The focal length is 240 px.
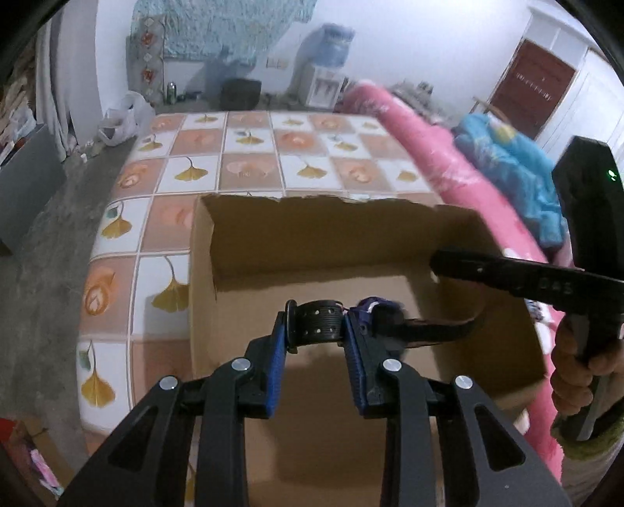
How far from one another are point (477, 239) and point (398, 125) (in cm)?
48.1

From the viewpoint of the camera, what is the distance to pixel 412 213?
21.9 cm

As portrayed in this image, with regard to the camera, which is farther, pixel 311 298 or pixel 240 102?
pixel 240 102

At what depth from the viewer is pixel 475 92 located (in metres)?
1.693

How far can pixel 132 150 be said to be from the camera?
31.9 centimetres

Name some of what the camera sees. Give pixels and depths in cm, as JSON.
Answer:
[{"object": "open cardboard box", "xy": [250, 250], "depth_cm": 21.2}, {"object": "pink flowered blanket", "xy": [449, 172], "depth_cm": 46.2}, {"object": "black strap", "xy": [318, 323], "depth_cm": 11.2}, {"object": "table", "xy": [250, 156], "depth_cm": 36.7}]

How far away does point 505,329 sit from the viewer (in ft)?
0.643

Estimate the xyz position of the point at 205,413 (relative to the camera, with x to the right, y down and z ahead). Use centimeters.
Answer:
(-3.1, 4.4, 5.4)

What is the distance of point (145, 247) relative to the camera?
0.770 ft

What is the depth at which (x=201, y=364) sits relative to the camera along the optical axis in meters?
0.116

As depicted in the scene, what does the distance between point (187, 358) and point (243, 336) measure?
0.198 ft

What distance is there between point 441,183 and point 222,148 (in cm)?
45.8

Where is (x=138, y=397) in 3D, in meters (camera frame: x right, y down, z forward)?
(-0.162, 0.125, 0.153)

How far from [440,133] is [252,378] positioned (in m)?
0.817

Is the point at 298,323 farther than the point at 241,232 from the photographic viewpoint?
No

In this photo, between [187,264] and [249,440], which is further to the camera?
[187,264]

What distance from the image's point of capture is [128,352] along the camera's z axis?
0.171m

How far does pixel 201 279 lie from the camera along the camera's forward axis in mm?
149
